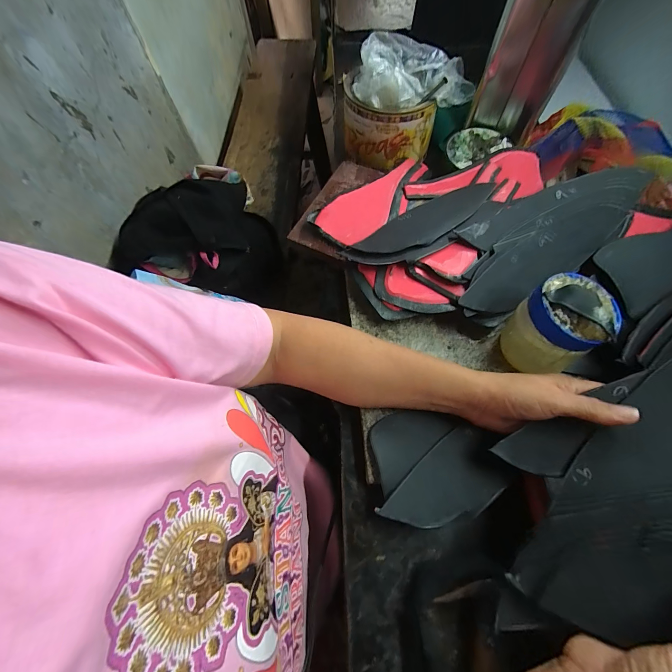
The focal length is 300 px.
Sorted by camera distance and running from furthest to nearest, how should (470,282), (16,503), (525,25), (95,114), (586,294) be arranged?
(95,114) → (525,25) → (470,282) → (586,294) → (16,503)

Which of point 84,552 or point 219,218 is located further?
point 219,218

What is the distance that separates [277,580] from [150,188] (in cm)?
86.3

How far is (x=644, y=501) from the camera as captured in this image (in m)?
0.218

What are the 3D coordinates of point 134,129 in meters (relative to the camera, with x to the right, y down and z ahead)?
(-0.472, -0.483, 0.695)

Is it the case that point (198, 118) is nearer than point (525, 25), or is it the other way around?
point (525, 25)

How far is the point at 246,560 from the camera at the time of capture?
0.741ft

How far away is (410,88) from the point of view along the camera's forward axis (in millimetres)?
419

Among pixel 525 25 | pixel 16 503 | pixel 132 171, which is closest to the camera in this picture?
pixel 16 503

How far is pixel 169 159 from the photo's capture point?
82.1 cm

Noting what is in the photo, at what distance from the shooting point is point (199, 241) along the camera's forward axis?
0.578m

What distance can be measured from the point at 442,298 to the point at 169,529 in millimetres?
333

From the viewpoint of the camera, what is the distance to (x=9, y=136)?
43.9 centimetres

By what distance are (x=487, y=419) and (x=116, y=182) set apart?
2.681 ft

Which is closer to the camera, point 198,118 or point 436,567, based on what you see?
point 436,567

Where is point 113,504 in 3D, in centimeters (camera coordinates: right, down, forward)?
(-12.1, 9.2, 16.1)

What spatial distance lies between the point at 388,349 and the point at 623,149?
0.447 meters

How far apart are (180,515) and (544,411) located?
296mm

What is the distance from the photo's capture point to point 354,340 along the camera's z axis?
31.4 centimetres

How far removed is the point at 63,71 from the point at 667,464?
0.971m

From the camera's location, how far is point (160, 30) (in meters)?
0.790

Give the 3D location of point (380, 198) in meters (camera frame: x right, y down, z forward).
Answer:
(0.063, -0.195, 0.421)

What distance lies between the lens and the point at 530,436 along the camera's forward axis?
0.275 meters
